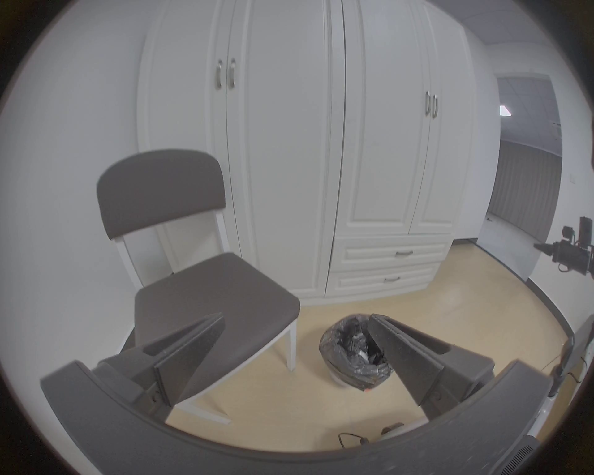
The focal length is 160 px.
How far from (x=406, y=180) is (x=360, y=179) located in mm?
220

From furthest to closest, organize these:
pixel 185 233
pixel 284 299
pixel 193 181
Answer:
pixel 185 233 → pixel 193 181 → pixel 284 299

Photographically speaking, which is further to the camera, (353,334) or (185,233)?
(185,233)

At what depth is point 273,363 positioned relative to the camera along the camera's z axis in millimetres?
577

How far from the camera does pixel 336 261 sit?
718 mm

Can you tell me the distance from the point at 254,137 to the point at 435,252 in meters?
1.07

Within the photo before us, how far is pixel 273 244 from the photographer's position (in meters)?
0.66

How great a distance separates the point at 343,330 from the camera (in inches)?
19.09

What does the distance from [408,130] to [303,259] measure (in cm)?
70.0

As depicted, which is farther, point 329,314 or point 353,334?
point 329,314

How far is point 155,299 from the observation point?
1.089 feet

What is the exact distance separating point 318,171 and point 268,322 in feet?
1.62

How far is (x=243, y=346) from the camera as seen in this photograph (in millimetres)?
264

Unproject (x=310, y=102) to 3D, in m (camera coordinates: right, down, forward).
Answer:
(0.049, -0.443, 0.429)

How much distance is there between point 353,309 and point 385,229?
0.49m

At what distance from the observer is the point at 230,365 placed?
230 millimetres

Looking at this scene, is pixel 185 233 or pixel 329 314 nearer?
pixel 185 233

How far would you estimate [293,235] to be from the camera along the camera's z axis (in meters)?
0.65

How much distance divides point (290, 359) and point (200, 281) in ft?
1.35

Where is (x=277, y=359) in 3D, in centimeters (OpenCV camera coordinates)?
(-7.8, 53.3, 59.6)

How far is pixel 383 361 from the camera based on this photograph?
38.3cm

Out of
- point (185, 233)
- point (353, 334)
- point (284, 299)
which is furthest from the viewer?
point (185, 233)

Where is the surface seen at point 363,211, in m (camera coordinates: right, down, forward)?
(0.281, -0.106, 0.627)
